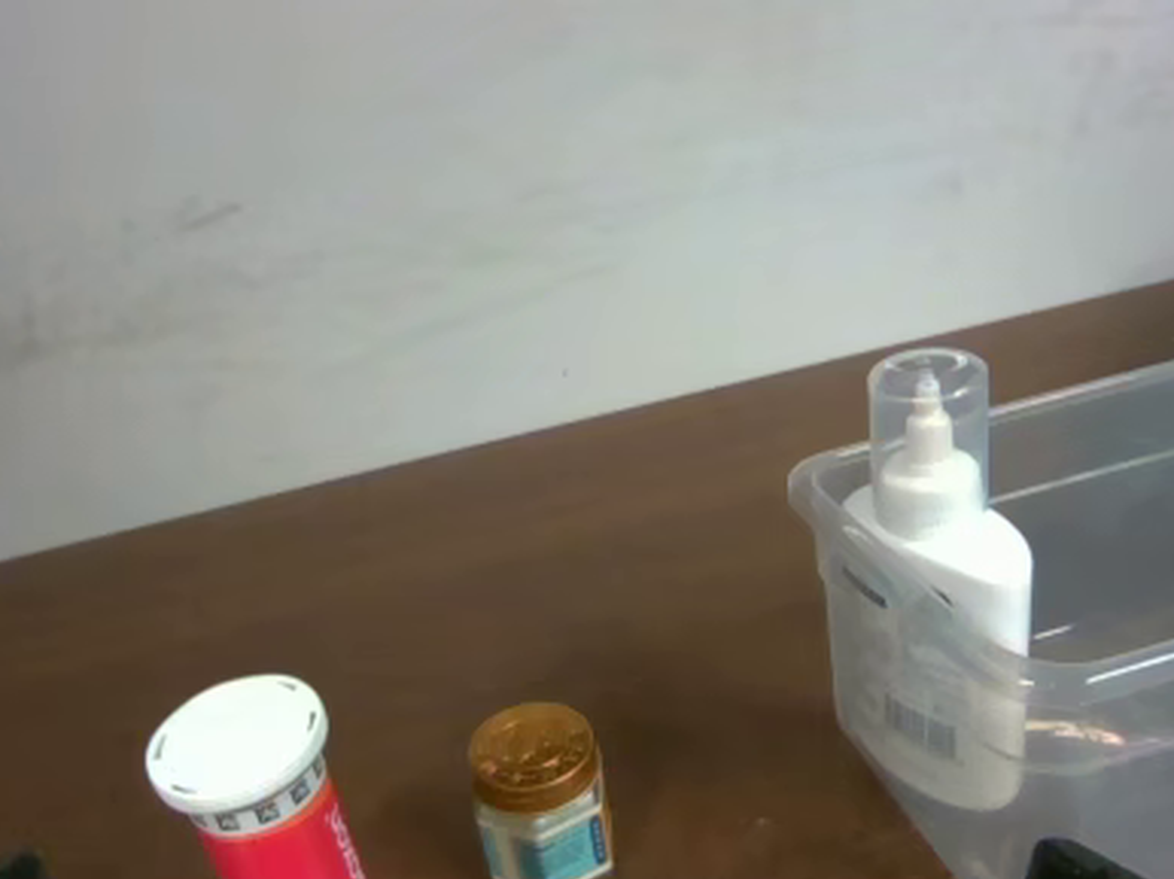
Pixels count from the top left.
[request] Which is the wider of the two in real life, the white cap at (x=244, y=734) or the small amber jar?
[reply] The small amber jar.
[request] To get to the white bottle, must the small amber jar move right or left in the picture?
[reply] Right.
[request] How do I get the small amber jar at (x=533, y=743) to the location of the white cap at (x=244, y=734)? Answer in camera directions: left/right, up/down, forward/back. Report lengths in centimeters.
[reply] Left: 5.0 cm; up: 2.4 cm; back: 11.7 cm.
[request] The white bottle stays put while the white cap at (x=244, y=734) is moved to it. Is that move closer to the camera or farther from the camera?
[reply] Farther.
